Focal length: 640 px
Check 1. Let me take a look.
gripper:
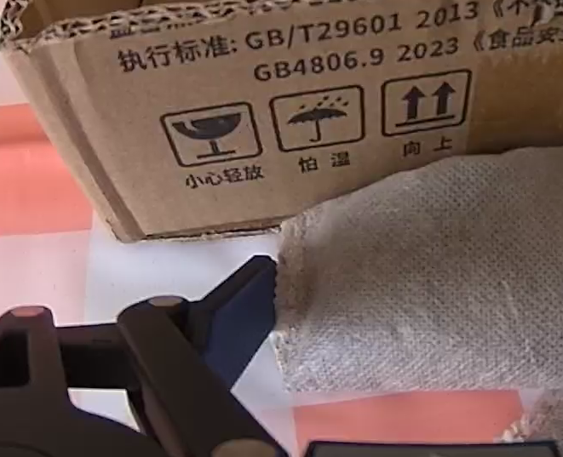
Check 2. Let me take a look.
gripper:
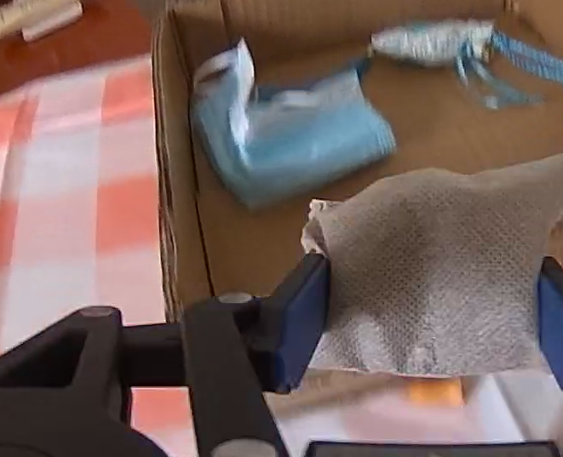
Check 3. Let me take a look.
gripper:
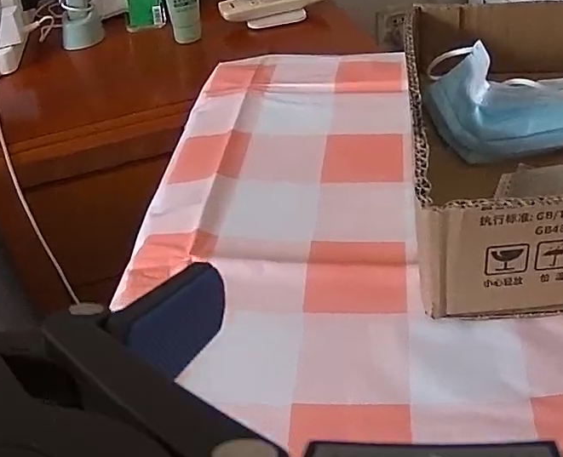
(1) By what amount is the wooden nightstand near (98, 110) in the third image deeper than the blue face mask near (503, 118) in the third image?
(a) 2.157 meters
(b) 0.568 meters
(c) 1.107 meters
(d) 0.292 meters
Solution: (d) 0.292 meters
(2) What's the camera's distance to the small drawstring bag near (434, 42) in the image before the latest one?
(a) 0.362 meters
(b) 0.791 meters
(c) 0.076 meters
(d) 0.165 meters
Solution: (a) 0.362 meters
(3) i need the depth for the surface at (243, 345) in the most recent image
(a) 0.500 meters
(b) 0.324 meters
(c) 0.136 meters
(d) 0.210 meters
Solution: (b) 0.324 meters
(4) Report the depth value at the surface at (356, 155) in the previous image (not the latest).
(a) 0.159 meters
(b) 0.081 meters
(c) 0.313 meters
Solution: (c) 0.313 meters
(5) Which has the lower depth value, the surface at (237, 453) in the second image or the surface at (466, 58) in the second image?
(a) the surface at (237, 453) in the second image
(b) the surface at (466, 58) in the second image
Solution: (a) the surface at (237, 453) in the second image
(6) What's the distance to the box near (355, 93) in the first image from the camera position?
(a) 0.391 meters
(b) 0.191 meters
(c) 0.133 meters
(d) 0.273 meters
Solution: (c) 0.133 meters
